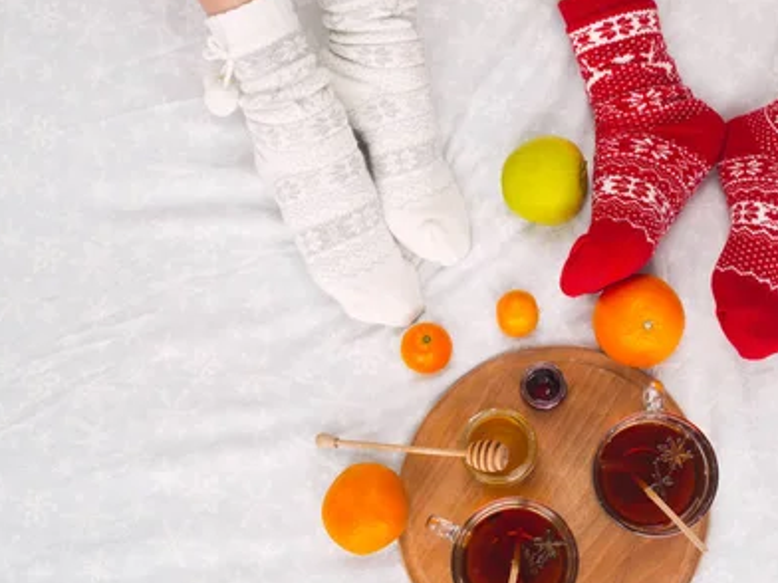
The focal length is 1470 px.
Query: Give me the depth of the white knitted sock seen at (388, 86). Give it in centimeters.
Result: It's roughly 126 centimeters from the lens.
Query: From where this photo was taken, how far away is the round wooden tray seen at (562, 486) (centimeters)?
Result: The depth is 119 centimeters.
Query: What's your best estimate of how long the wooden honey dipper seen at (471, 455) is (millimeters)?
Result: close to 152 millimeters
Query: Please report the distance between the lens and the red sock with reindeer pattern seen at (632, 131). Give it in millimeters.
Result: That's 1295 millimeters.
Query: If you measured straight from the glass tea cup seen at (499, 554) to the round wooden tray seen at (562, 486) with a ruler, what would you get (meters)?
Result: Roughly 0.09 meters.
